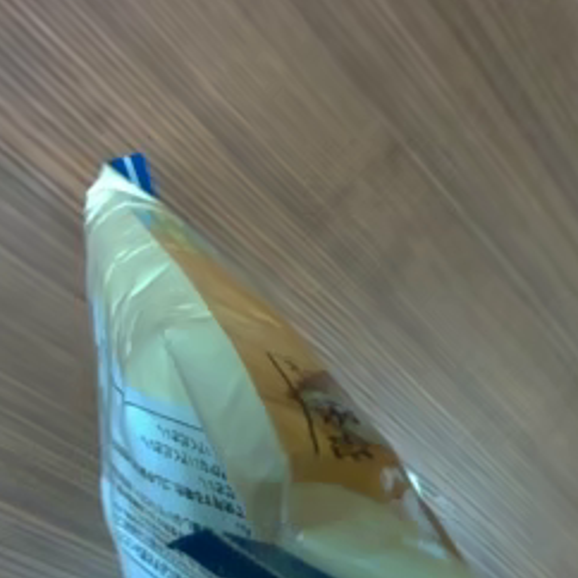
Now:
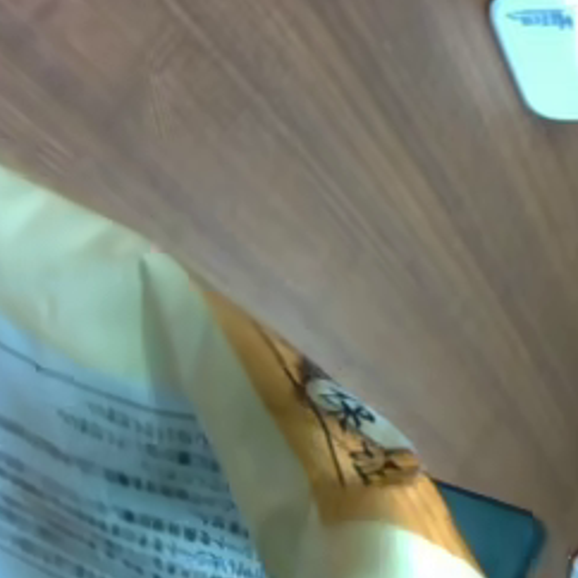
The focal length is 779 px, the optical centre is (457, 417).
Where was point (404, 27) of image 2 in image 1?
out of view
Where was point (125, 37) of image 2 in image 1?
[398, 211]
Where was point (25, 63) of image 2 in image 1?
[320, 238]
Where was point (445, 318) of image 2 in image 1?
out of view
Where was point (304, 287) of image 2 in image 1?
[528, 423]
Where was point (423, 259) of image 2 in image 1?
out of view
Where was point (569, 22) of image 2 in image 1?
out of view
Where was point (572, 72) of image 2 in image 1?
out of view
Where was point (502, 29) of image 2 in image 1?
out of view
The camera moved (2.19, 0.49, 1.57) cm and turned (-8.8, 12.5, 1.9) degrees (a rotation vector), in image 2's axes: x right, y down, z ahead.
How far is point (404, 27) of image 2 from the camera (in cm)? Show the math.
Same point in image 1: out of view, so can't triangulate
Depth by eye ≈ 35.4 cm
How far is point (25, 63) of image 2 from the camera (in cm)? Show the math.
Same point in image 1: (320, 238)
Lens distortion: too large to triangulate
Depth by eye ≈ 23.7 cm
